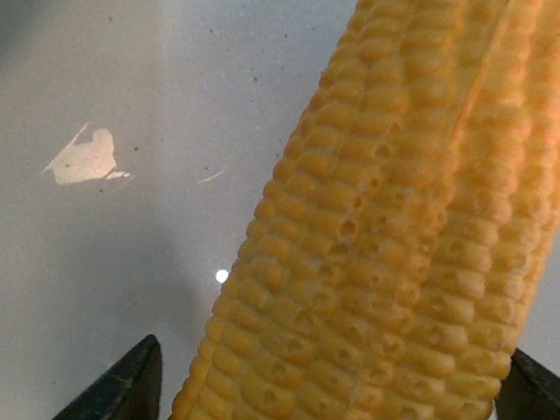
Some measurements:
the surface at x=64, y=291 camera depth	11.9 cm
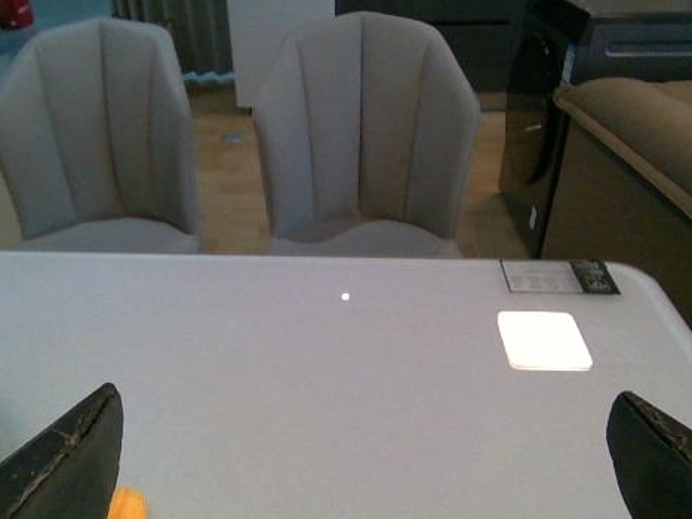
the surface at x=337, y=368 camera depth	63.1 cm
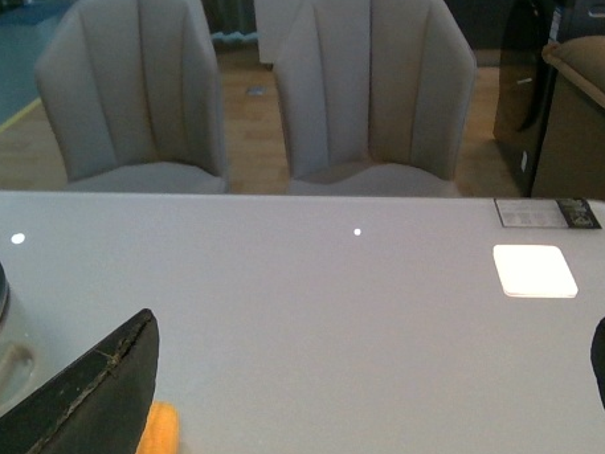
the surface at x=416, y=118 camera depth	128.0 cm
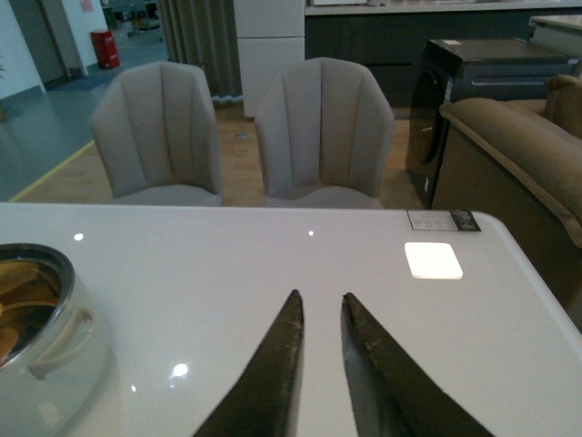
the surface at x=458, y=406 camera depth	6.2 cm
